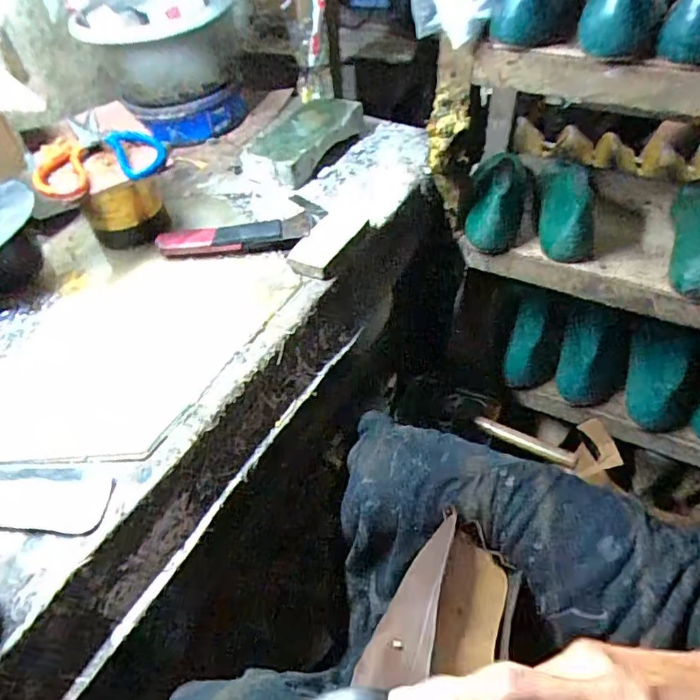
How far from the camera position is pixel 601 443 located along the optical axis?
0.884 metres

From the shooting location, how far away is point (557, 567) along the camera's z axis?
0.409 meters

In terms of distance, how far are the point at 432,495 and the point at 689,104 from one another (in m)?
0.474

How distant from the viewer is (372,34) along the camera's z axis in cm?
111.5

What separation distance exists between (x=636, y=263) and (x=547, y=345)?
19.8 cm

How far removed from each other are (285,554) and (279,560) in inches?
0.55

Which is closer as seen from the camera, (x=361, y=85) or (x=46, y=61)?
(x=46, y=61)

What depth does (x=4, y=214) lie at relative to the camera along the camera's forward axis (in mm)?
543

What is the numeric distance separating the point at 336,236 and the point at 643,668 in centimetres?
49.0

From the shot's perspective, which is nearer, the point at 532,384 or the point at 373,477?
the point at 373,477

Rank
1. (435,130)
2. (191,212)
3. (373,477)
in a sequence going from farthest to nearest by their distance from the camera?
(191,212) > (435,130) > (373,477)

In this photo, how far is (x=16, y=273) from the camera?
2.005 feet

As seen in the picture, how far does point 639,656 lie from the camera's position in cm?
25.1

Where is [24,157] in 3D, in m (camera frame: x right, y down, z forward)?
(-0.368, -0.217, 0.599)

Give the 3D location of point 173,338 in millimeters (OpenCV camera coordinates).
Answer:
(-191, -13, 572)

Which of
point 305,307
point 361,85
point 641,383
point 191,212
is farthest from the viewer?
point 361,85

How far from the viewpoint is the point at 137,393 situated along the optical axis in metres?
0.565

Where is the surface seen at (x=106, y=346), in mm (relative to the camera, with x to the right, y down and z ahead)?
(-262, -4, 573)

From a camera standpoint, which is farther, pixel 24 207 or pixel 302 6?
pixel 302 6

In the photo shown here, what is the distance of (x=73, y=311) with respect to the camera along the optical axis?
0.585 metres

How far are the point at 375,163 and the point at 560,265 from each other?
11.32 inches

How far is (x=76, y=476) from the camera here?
426 millimetres

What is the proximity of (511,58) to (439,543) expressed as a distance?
511 mm
